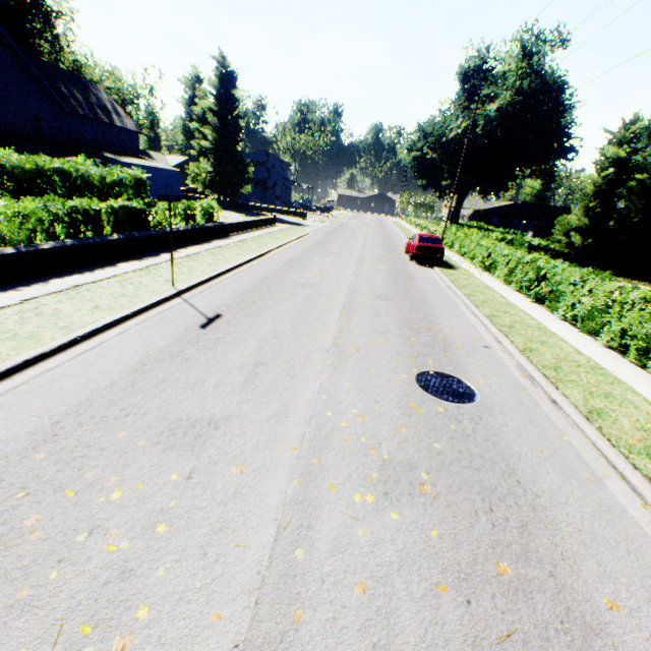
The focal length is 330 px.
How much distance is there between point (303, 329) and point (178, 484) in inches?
187

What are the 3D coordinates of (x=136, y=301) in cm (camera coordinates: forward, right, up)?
(770, -446, 57)

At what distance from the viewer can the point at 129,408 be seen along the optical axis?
14.4 ft

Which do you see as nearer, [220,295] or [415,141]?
[220,295]

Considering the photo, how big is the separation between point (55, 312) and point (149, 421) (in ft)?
13.8

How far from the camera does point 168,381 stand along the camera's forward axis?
16.6 ft

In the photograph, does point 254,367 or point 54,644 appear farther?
point 254,367

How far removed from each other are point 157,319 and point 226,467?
467cm

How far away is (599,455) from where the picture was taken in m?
4.86

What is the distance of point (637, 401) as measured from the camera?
640 cm

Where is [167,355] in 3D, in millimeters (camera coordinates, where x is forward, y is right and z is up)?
(5812, -2825, -536)

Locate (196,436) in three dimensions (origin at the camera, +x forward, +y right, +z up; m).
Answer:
(4.07, -1.61, -1.39)

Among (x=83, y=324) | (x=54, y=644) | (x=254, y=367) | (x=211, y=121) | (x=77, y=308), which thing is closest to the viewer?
(x=54, y=644)

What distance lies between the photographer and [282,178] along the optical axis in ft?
200

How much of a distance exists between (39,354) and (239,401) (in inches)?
130

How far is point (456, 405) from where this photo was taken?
18.3ft

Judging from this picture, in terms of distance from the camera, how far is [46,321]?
614 cm

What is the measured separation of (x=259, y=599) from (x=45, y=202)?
1125cm

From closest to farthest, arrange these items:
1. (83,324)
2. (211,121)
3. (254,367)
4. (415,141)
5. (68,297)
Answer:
1. (254,367)
2. (83,324)
3. (68,297)
4. (211,121)
5. (415,141)

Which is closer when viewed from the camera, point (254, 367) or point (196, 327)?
point (254, 367)

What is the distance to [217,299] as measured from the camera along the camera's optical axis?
29.3 ft

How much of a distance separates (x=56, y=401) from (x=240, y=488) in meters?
2.92

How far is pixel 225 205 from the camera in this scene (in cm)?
4219
